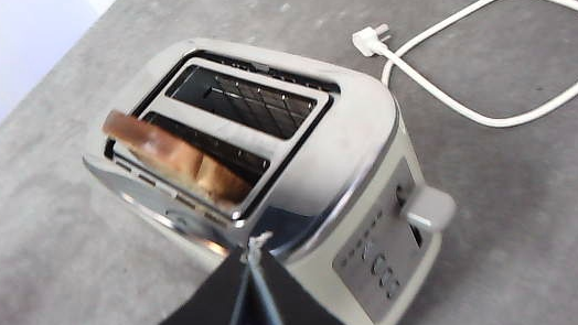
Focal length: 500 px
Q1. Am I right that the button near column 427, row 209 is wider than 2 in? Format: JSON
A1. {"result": false}

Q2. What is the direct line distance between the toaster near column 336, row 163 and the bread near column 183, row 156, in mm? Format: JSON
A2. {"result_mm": 90}

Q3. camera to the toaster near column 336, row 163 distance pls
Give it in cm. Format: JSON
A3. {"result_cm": 28.4}

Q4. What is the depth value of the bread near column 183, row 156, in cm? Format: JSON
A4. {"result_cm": 29.5}

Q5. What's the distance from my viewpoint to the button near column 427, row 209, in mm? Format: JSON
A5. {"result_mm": 295}

